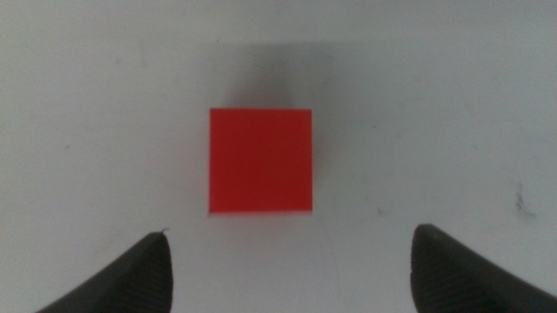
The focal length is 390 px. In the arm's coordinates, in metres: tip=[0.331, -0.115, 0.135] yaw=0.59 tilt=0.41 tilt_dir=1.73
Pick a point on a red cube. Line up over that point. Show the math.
Red cube: at (259, 166)
Where the gripper would land: (251, 210)
Offset right in the picture ≈ 0.000 m
Offset up in the picture ≈ 0.027 m
Picture right, in the arm's axes = (cos(yaw), sin(yaw)) = (cos(0.59), sin(0.59)) = (0.831, 0.556)
Picture up, in the arm's axes = (-sin(yaw), cos(yaw)) = (-0.556, 0.831)
Move = offset right · picture right + offset up · picture up = 0.000 · (0.831, 0.556) + 0.027 · (-0.556, 0.831) = (-0.015, 0.022) m
Goal = tip + move = (0.331, -0.115) + (-0.015, 0.022) = (0.316, -0.093) m
Length of the move = √((-0.015)² + 0.022²) = 0.027 m
Lined up to begin with (within 0.02 m)? 0.027 ≥ 0.02, so no
